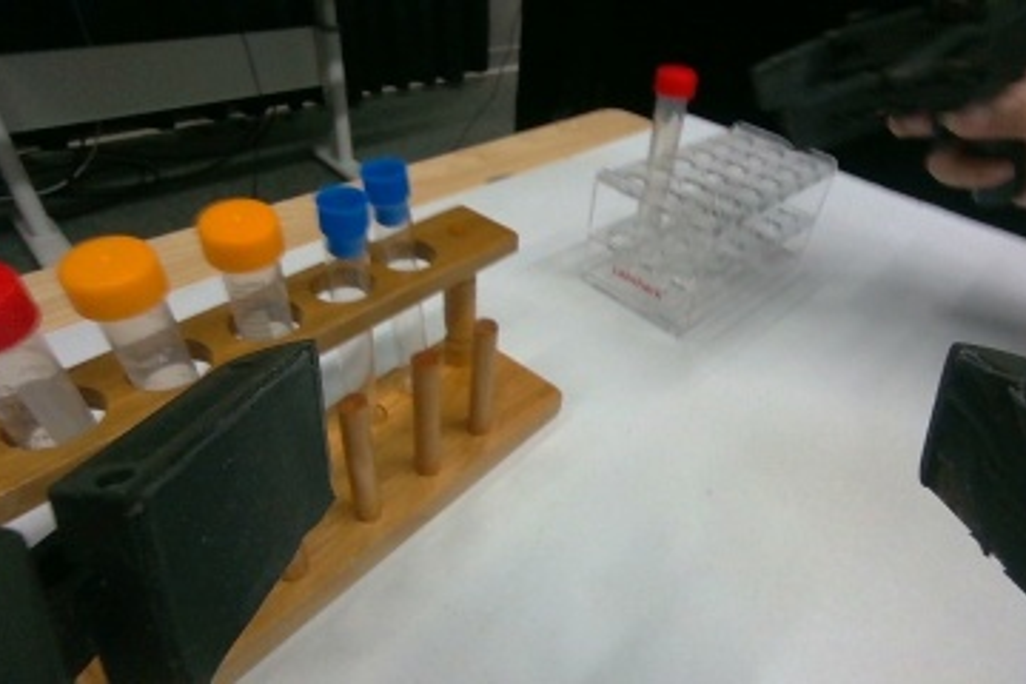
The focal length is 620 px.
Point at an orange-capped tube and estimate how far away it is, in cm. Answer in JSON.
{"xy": [106, 272], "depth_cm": 14.6}
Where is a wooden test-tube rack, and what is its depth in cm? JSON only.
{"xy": [423, 434], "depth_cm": 23.1}
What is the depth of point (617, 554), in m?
0.245
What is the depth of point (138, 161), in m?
1.738
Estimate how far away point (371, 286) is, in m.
0.220
